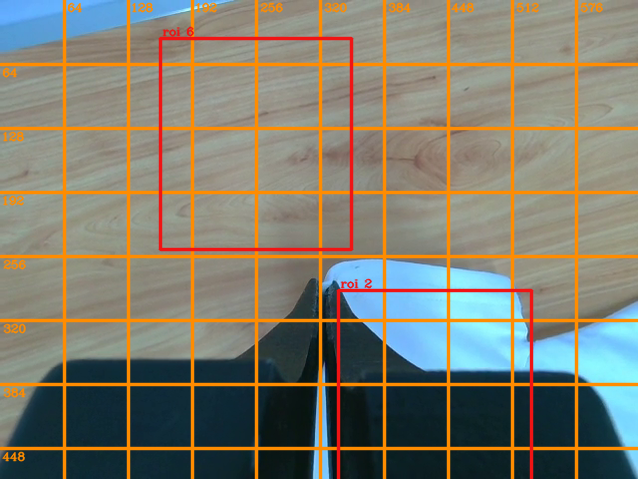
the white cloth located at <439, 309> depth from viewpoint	0.26 meters.
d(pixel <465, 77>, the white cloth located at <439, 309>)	0.17 meters.
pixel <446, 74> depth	0.28 meters.
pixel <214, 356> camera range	0.25 meters.
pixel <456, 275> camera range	0.26 meters.
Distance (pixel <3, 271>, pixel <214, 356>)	0.15 meters.
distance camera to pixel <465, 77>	0.28 meters.
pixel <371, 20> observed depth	0.29 meters.
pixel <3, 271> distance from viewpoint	0.26 meters.
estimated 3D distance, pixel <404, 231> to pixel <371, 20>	0.16 meters.
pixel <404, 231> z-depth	0.26 meters.
